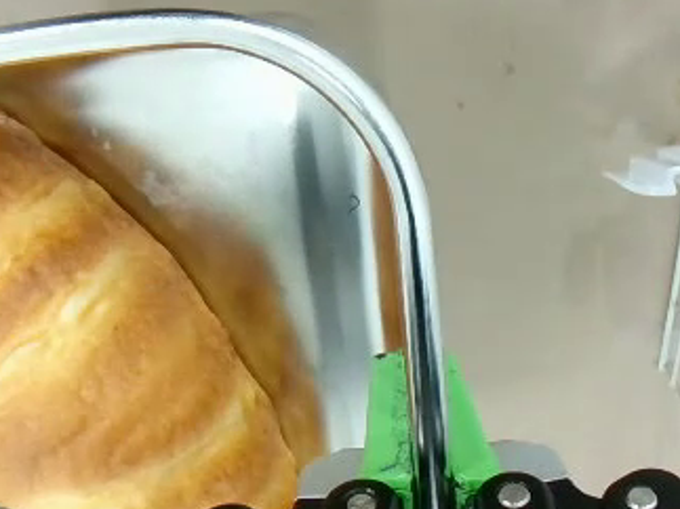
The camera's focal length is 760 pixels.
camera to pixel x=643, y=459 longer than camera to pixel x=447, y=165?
yes
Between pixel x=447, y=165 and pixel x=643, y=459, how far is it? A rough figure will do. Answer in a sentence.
In the real scene, pixel x=643, y=459 and pixel x=447, y=165 are separated by 21 cm, point to point.
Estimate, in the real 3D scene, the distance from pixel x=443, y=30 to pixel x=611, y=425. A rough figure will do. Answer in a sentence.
The 3D distance between pixel x=443, y=30 and pixel x=611, y=425 comes to 23 cm.
